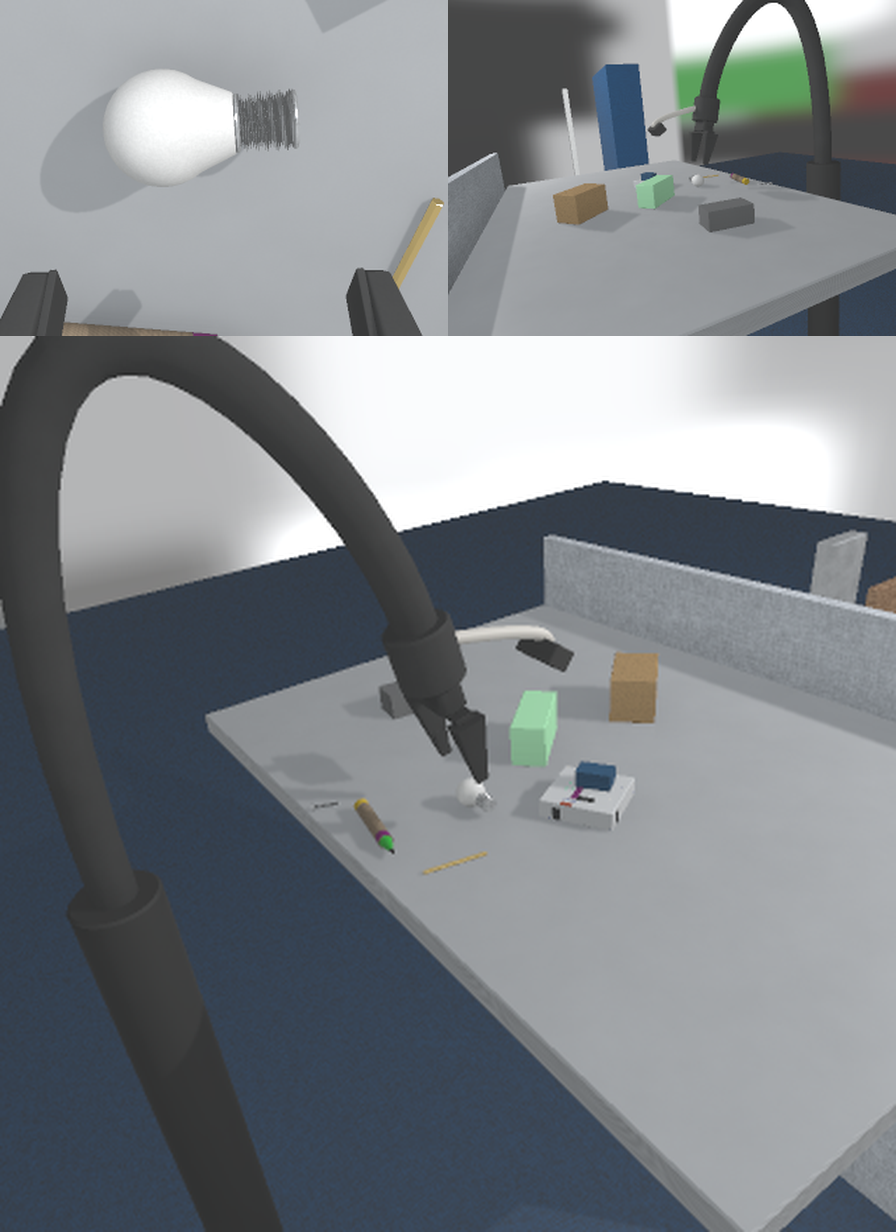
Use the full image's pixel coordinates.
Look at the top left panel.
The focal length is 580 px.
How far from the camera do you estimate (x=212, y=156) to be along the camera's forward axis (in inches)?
5.98

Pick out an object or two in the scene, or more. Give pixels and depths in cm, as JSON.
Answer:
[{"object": "bulb", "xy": [188, 125], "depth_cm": 14.5}]

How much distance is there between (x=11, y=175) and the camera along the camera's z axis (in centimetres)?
18.9

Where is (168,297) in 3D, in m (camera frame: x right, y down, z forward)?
(-0.022, 0.051, 0.226)

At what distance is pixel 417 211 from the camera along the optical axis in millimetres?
201

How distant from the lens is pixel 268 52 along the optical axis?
16.4 cm

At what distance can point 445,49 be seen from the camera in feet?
0.538

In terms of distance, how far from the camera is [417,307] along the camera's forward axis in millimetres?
232

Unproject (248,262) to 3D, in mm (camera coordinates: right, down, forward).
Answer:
(9, 35, 215)

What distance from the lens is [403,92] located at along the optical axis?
17.2 cm

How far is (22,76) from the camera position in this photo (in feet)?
0.548
